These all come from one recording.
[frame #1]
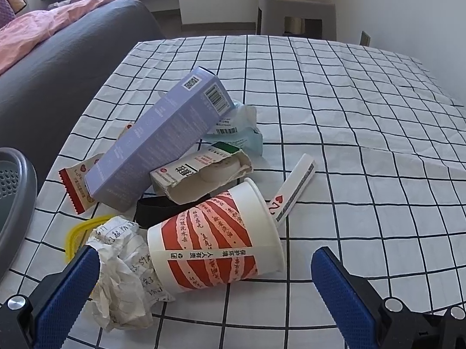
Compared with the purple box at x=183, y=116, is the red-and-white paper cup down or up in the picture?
down
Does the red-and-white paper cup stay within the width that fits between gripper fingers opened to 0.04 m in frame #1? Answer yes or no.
No
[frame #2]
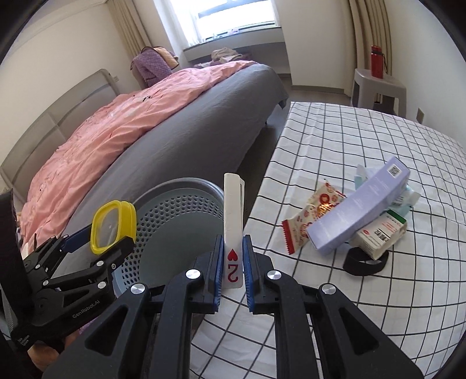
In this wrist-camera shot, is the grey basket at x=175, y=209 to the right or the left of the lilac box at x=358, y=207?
left
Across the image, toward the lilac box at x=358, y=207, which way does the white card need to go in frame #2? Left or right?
right
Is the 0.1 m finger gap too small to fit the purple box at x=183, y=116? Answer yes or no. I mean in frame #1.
No
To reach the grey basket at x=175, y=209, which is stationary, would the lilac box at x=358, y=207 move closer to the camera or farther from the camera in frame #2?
farther
